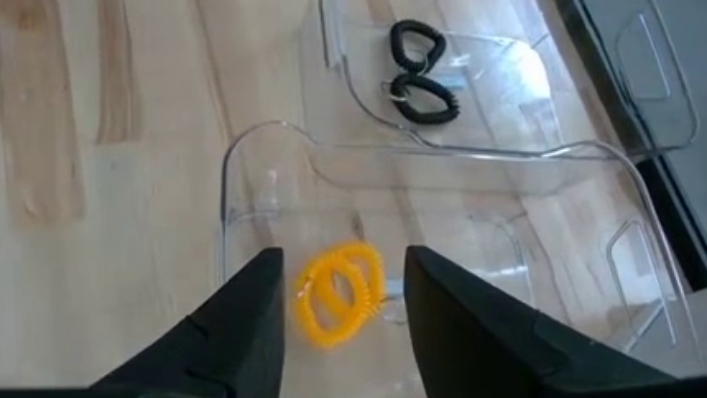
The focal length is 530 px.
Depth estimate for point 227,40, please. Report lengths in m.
0.393 m
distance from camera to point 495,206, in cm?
42.7 cm
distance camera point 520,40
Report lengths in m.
0.504 m
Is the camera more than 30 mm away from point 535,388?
yes
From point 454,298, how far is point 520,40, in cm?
46.9 cm
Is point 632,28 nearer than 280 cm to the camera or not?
yes
